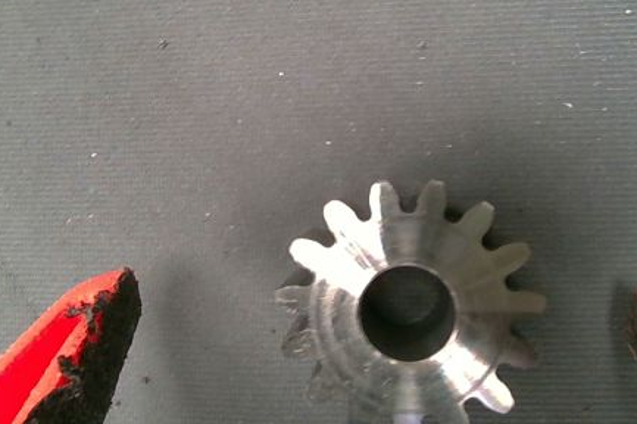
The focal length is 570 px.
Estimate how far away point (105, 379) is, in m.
0.083
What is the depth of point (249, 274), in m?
0.114
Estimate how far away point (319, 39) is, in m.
0.115
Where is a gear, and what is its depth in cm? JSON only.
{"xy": [405, 311], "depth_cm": 10.6}
